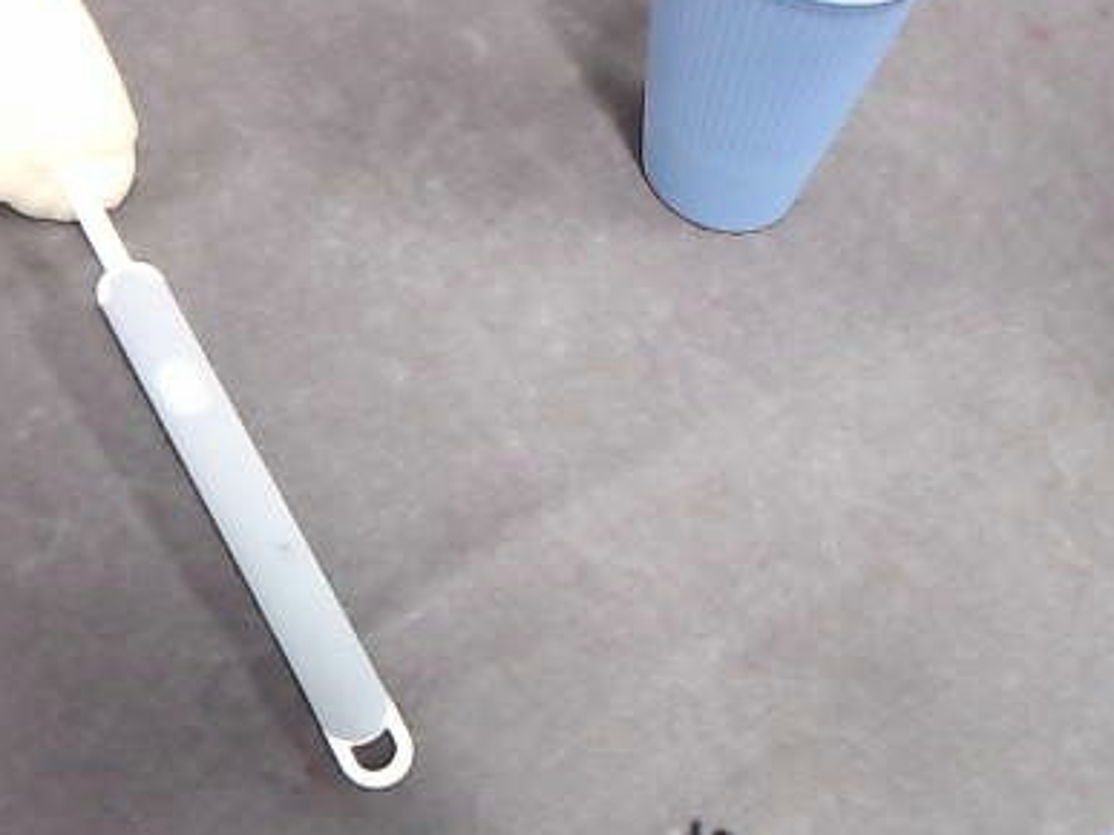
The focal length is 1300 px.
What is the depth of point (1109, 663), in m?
0.41
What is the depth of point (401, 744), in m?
0.35
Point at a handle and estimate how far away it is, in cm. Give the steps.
Pixel: (343, 689)
Opposite edges: (121, 263), (391, 781)
Apparent size = √((391 - 121)² + (781 - 263)²) = 584 px
Actual size ≈ 16.6 cm
Distance = focal length × actual size / apparent size = 1300 × 16.6 / 584 = 37.0 cm
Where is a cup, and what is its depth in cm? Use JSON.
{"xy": [778, 12], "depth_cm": 35.6}
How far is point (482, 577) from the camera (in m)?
0.38
